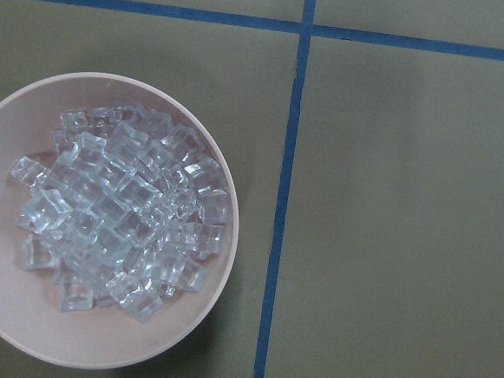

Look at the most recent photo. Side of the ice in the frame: left.
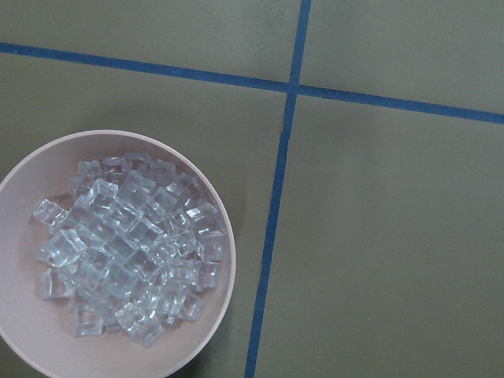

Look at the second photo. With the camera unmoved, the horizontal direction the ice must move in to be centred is right.
